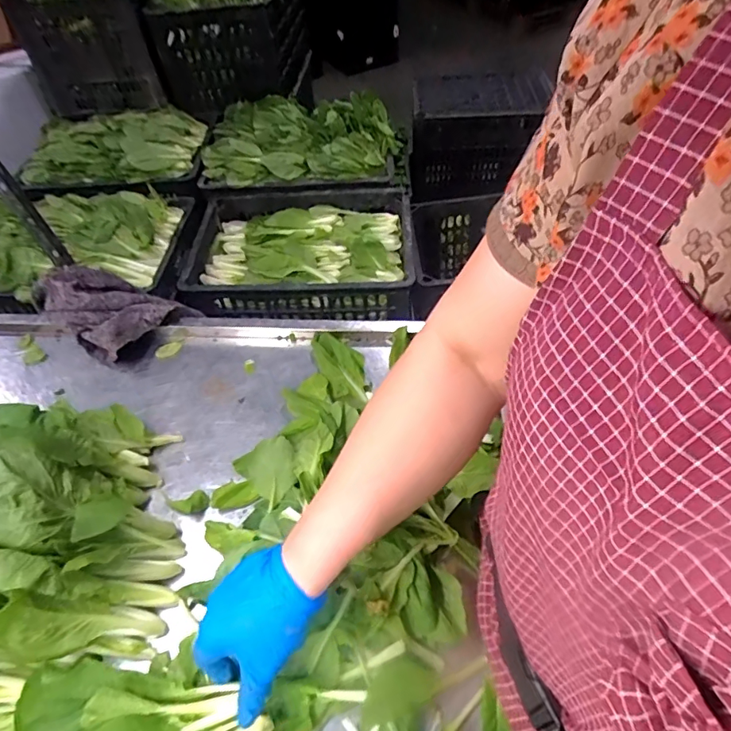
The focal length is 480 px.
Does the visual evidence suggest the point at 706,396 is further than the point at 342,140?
No

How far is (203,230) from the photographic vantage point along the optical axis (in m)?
1.03

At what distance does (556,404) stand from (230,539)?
40.5 centimetres

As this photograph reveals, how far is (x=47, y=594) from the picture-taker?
1.305ft

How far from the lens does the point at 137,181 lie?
1.04 metres

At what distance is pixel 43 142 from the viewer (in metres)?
1.08

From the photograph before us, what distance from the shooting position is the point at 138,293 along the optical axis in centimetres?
68.4

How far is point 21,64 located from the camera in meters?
1.15

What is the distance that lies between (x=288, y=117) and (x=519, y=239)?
102.6cm

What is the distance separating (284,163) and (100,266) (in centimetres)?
44.5

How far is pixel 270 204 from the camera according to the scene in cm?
109.8

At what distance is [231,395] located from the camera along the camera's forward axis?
0.63 meters

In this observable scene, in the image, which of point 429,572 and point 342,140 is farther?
point 342,140

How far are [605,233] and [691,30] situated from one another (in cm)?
7.0

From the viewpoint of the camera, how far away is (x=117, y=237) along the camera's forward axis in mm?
937

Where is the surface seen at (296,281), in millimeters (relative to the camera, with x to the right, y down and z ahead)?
(-133, -163, 940)

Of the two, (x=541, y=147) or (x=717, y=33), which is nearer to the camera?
(x=717, y=33)

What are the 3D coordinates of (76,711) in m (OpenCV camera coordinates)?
(-0.241, 0.289, 0.404)

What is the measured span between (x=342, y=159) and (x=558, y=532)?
1.02 m

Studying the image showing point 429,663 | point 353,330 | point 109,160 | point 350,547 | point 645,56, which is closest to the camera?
point 645,56

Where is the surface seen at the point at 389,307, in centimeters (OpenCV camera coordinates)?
(4.9, -11.6, 97.7)

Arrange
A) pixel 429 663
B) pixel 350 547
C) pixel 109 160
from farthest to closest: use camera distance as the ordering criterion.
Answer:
pixel 109 160
pixel 429 663
pixel 350 547

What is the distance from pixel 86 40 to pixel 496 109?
3.527 ft
